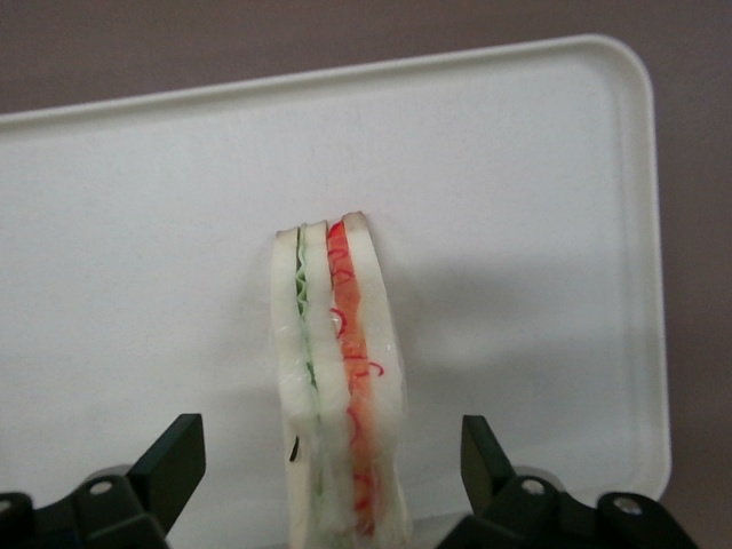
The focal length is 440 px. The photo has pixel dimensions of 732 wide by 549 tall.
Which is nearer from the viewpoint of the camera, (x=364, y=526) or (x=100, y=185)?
(x=364, y=526)

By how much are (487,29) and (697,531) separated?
1.009 ft

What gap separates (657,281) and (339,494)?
200 mm

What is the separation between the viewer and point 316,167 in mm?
221

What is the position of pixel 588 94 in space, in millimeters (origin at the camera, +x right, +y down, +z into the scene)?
(111, -94, 224)

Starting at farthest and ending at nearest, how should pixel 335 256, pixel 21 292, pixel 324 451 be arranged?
pixel 21 292, pixel 335 256, pixel 324 451

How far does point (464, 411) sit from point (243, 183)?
0.168 metres

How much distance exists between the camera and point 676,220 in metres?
0.236

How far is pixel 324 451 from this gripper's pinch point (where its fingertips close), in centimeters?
1.2

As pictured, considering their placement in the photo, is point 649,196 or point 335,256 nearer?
point 335,256

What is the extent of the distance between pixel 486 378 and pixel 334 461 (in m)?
0.116

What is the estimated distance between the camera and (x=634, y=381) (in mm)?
247

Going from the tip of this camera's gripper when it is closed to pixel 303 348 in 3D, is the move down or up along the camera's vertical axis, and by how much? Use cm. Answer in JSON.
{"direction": "up", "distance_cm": 2.6}

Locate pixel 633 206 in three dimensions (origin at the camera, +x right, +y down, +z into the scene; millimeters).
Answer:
(139, -39, 233)

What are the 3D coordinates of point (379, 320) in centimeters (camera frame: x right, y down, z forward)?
(0.4, 1.6, 17.8)

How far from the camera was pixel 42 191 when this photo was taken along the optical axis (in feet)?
0.701

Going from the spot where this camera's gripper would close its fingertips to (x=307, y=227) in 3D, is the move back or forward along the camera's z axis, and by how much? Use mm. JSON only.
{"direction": "forward", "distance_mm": 56}

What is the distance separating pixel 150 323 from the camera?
0.226m

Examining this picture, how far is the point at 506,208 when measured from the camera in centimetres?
22.9

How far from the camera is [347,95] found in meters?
0.217

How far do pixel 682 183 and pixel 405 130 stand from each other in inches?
5.91

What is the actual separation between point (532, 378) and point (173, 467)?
0.187 meters

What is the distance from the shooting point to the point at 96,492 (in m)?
0.102

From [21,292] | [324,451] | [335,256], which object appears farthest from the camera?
[21,292]

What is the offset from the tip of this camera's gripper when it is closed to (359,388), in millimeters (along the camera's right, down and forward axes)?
(9, -13, -2)

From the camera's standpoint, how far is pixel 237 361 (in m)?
0.232
